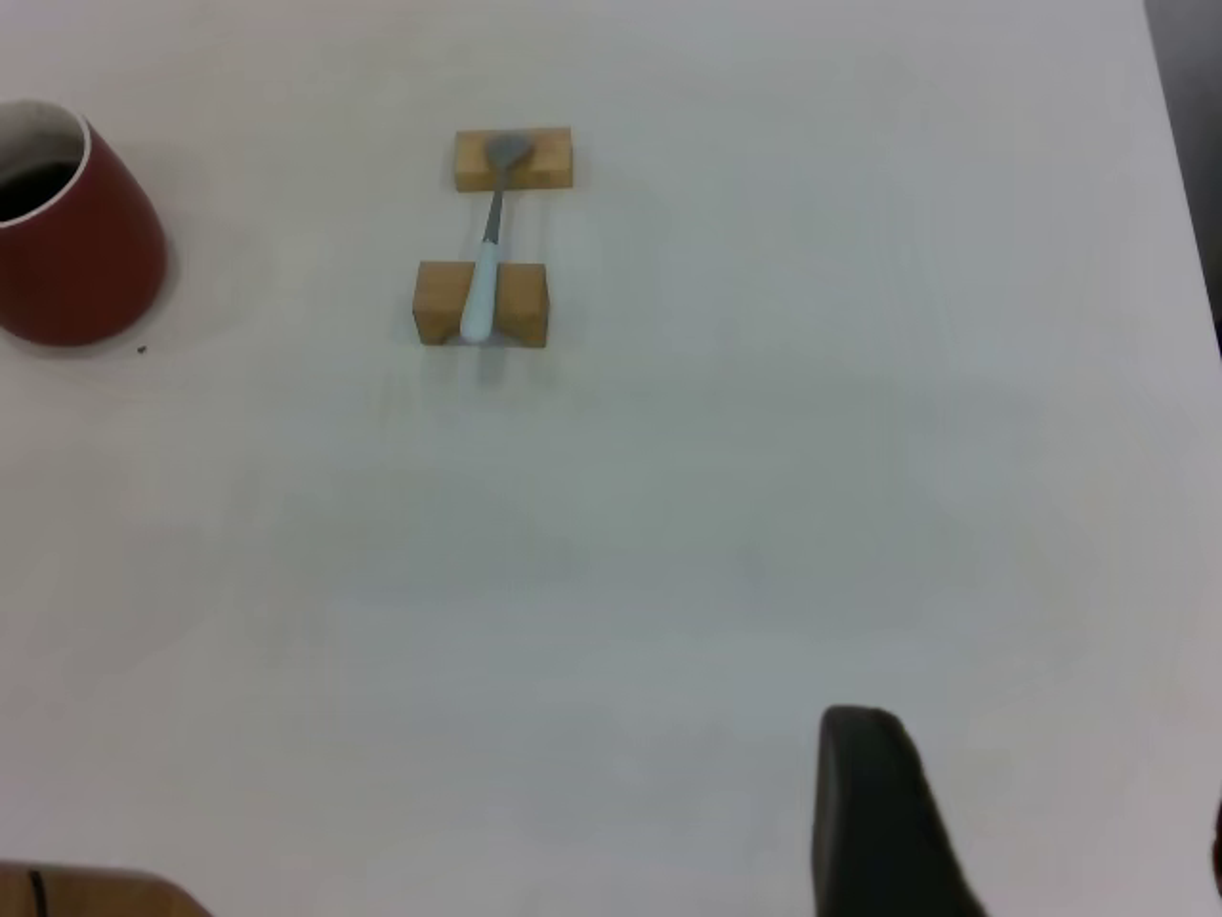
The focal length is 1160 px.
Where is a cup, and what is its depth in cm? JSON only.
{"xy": [83, 258], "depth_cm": 54.2}
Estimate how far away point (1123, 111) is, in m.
0.639
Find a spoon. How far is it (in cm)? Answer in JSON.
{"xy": [487, 268], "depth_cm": 54.8}
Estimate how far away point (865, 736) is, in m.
0.116
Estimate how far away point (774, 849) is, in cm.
45.2
